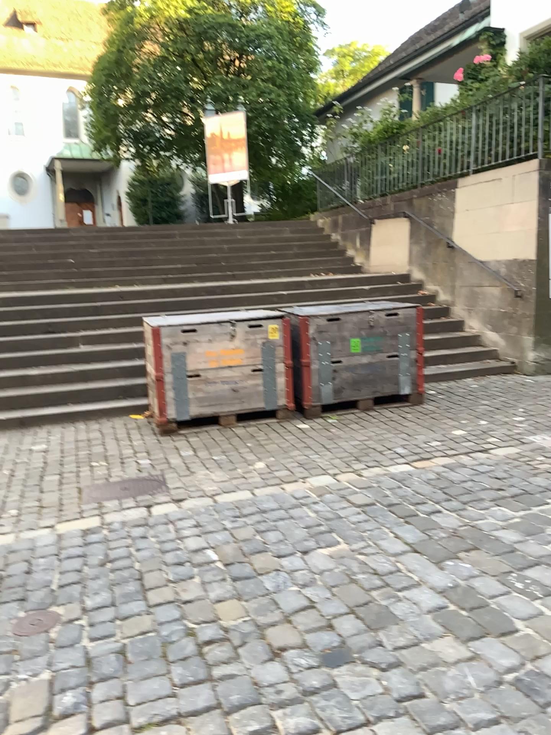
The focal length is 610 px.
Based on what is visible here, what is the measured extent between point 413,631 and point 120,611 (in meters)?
1.15

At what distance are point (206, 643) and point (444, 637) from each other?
851 mm

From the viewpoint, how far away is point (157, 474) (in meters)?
4.09

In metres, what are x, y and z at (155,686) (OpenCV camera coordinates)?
(-0.39, 1.07, 2.01)

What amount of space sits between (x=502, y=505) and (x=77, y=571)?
7.24 feet

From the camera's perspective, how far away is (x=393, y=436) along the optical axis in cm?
475

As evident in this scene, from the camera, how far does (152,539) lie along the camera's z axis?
3105 mm

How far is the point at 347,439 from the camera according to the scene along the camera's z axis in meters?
4.74

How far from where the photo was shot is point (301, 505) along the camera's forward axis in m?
3.47

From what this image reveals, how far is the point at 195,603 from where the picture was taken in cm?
249

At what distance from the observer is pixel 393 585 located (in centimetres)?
255

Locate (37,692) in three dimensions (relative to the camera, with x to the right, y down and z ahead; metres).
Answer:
(-0.78, 1.09, 2.00)

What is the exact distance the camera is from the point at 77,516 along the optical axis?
3.46 metres

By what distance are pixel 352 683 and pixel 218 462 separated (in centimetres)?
244

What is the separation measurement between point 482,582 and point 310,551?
2.61 feet

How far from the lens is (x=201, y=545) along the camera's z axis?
119 inches

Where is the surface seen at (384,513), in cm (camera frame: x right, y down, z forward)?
(59, 83, 328)
